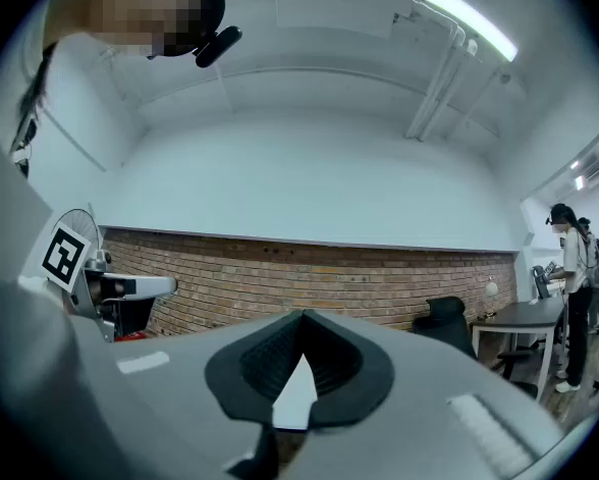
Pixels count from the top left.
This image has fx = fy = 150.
What's the camera's distance to the spot at (274, 268)?
[A] 193 centimeters
[B] 327 centimeters
[C] 114 centimeters
[D] 555 centimeters
[C]
In this photo, does the spot at (234, 174) lie less than 70 centimeters from the point the shot was taken from?
[A] No
[B] Yes
[A]
Estimate the camera's range to the spot at (274, 110).
[A] 160 centimeters
[B] 293 centimeters
[A]
Can you tell if the spot at (232, 111) is more than 100 centimeters away from the camera?
[A] No
[B] Yes
[B]
Along the viewing direction, how far away is the spot at (274, 253)?
[A] 480 centimeters
[B] 238 centimeters
[C] 58 centimeters
[D] 117 centimeters
[D]
